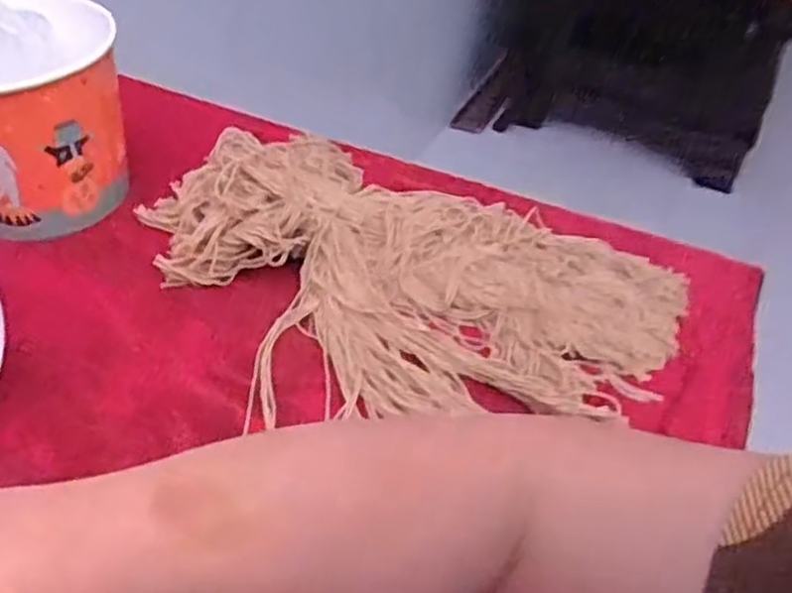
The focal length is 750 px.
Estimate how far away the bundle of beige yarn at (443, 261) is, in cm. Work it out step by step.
Edge pixels: (133, 212), (660, 397)
True size ≈ 39.0 cm
Size in pixels = sqrt((660 - 133)^2 + (397 - 212)^2) = 559 px
Distance from the camera = focal length * true size / size in pixels = 750 * 39.0 / 559 = 52.3 cm
